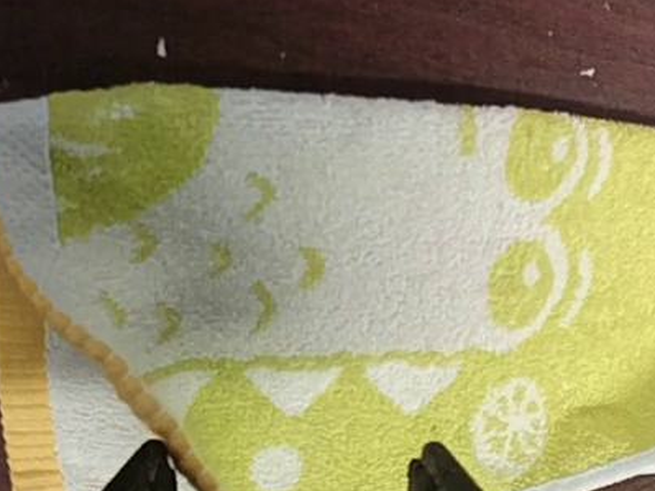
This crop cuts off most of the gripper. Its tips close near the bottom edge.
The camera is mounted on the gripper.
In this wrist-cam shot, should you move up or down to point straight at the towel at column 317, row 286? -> Up.
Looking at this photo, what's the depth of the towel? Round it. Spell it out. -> Thirteen centimetres.
